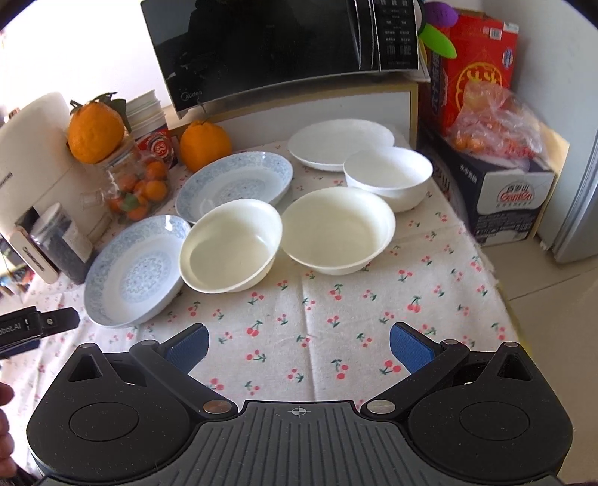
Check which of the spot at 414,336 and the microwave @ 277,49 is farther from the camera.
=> The microwave @ 277,49.
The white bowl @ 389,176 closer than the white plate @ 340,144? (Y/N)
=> Y.
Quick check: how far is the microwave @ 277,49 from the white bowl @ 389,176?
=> 0.278m.
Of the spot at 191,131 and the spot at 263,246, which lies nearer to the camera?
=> The spot at 263,246.
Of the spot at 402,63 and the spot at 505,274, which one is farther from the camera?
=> The spot at 505,274.
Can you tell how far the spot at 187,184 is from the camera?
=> 0.403m.
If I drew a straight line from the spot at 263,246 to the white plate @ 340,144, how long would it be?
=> 0.265m.
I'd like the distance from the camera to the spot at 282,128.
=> 0.505m.
